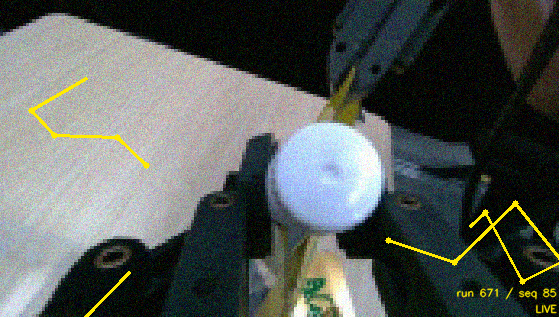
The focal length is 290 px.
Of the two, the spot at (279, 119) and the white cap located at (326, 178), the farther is the spot at (279, 119).
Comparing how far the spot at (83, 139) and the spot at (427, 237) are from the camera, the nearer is the spot at (427, 237).
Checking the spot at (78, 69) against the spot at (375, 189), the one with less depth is the spot at (375, 189).
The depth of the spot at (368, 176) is 7 cm.
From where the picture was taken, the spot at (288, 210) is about 7 cm away.
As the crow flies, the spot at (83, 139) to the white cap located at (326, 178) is 35 cm.
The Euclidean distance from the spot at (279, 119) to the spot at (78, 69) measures 29 cm.
